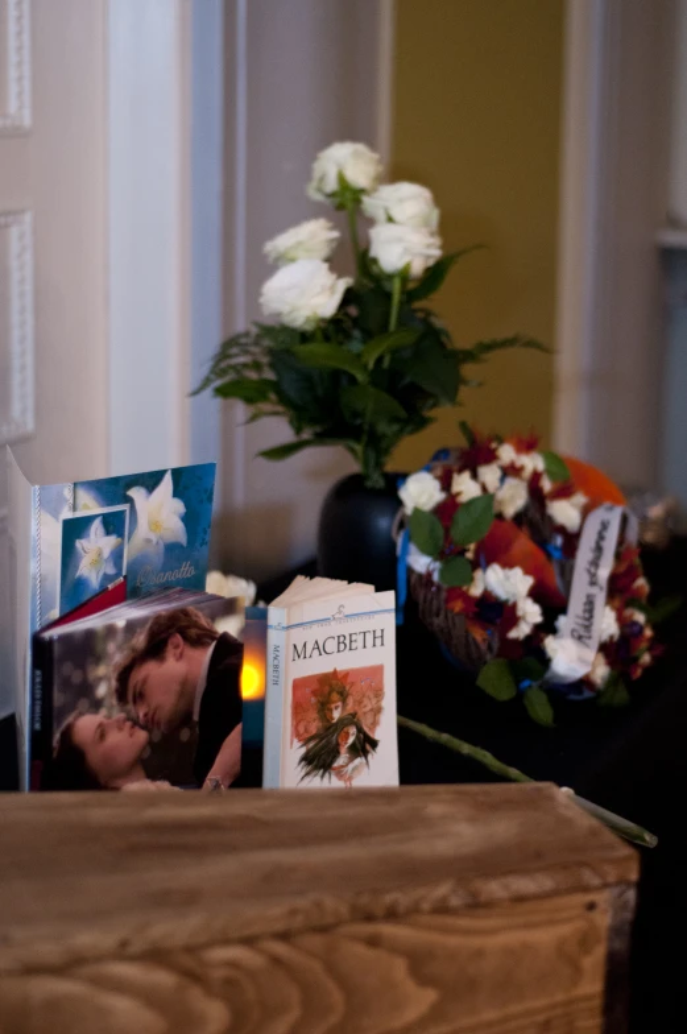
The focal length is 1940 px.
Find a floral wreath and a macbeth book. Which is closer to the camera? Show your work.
Floral wreath: pixel (520, 573), depth ~ 207.0 cm
Macbeth book: pixel (330, 686), depth ~ 171.8 cm
Comparison: 171.8 < 207.0
Closer to the camera: macbeth book
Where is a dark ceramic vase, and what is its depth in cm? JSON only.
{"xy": [359, 532], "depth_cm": 225.4}
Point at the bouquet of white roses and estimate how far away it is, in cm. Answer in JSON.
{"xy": [352, 322], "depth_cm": 221.9}
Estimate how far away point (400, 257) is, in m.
2.147
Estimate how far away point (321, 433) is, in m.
2.230
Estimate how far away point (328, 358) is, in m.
2.118
